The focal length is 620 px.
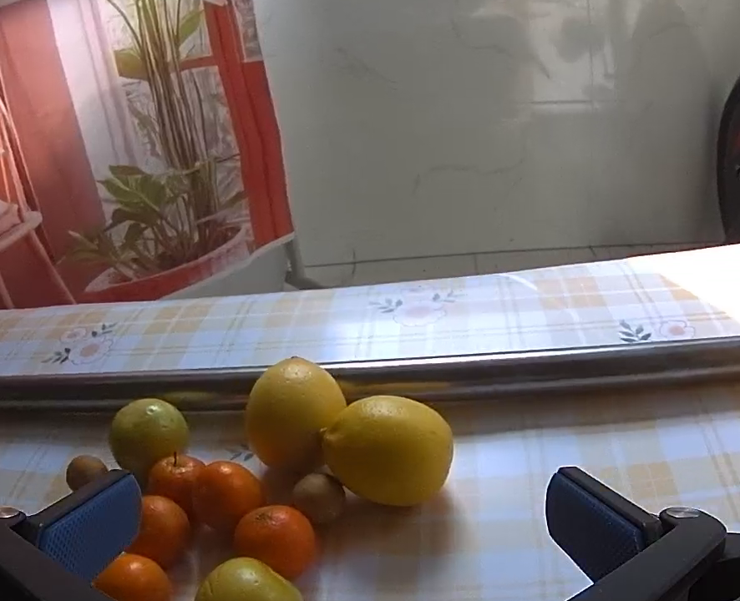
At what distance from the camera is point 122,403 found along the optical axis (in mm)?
393

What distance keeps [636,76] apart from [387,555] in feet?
4.421

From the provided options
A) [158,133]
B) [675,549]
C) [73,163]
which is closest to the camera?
[675,549]

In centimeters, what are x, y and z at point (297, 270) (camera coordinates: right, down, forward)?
(-16.4, -6.9, 140.8)

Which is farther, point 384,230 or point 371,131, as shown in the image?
point 384,230

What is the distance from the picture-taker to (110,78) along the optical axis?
0.964m

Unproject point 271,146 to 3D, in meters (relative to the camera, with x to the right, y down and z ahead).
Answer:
(-0.196, -0.311, 1.219)

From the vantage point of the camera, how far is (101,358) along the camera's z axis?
472 millimetres

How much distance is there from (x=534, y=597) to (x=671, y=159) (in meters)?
1.397

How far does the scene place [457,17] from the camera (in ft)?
4.172

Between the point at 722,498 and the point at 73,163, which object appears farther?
the point at 73,163

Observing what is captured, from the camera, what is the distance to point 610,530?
9.9 cm

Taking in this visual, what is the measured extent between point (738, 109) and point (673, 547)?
1340mm

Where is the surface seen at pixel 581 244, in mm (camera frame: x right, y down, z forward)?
(541, -145, 1528)

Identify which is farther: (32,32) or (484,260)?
(484,260)

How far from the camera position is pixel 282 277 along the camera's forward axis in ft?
4.515

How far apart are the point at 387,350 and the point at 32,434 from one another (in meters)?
0.263

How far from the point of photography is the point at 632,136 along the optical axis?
4.495 feet

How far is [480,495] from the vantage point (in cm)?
30.9

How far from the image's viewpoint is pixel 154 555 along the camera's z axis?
0.277 metres

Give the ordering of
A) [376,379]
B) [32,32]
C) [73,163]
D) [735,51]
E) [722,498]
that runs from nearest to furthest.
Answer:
1. [722,498]
2. [376,379]
3. [32,32]
4. [73,163]
5. [735,51]

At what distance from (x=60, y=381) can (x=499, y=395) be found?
0.978 ft

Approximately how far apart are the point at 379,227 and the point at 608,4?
2.555 ft
